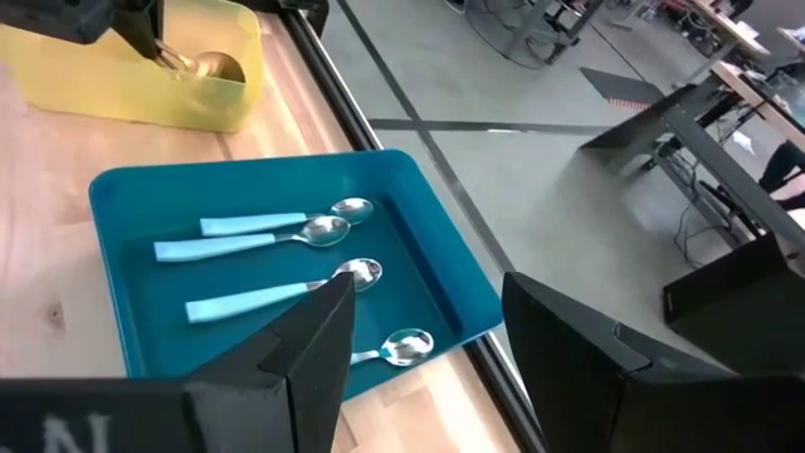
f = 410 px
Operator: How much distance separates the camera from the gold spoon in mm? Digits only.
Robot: 369
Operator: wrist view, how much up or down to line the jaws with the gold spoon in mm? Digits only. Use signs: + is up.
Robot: 60
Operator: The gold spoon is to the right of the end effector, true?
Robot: no
